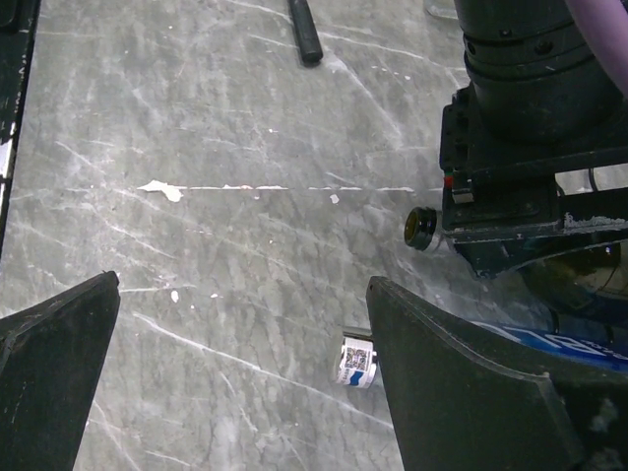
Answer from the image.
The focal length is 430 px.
**Suppose the picture is mirrored top-to-bottom. Is the black tool handle @ (308, 42) then to the right or left of the bottle @ (600, 284)?
(A) left
(B) right**
A

**Suppose a robot labels objects in order along a horizontal pass, and the bottle @ (600, 284) gets an earlier label than the black tool handle @ (308, 42). Did it start at the right or left?
(A) left
(B) right**
B

**Using the usual image convention with the origin at the top-left corner, which has a smaller row index: the black tool handle @ (308, 42) or the bottle @ (600, 284)?
(A) the bottle
(B) the black tool handle**
B

**Ranked by vertical place in the image, with rank 1 nearest the top edge, which of the bottle @ (600, 284) or the black tool handle @ (308, 42) has the higher-numbered rank?
(A) the bottle
(B) the black tool handle**
A

